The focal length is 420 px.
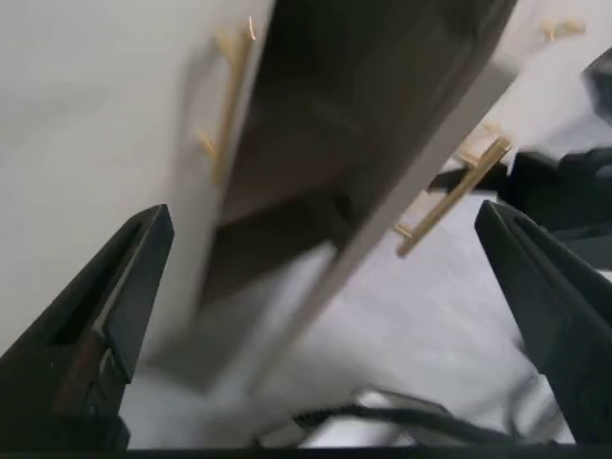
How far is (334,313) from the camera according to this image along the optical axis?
1002mm

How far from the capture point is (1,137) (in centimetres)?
33.3

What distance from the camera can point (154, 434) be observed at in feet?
2.396

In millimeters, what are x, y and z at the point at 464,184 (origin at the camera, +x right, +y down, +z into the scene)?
(126, -36, 330)

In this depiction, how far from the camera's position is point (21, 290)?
0.490 m

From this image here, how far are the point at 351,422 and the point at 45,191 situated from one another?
19.78 inches

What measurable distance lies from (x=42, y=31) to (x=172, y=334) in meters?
0.660

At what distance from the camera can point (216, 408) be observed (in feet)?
2.596

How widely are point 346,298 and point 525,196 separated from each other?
29.03 inches

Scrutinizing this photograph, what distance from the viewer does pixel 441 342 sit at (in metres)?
1.072

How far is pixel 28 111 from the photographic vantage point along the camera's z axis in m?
0.331

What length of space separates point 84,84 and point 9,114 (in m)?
0.062

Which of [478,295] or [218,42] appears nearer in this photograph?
[218,42]

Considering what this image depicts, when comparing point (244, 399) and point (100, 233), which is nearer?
point (100, 233)

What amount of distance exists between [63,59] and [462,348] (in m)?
1.072

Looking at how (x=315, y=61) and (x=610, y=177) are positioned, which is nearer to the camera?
(x=610, y=177)

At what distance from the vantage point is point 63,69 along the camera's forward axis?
0.324m

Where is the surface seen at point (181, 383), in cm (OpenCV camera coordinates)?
(-24.3, 30.1, 79.9)

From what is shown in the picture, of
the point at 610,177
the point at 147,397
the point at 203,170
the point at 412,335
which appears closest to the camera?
the point at 610,177

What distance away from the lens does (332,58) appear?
768 millimetres

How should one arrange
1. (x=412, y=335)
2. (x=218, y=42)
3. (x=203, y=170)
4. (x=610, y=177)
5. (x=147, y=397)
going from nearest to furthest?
(x=610, y=177)
(x=218, y=42)
(x=203, y=170)
(x=147, y=397)
(x=412, y=335)

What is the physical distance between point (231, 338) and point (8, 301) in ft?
1.542

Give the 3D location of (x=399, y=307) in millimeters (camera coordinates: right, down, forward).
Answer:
(244, 204, 1079)
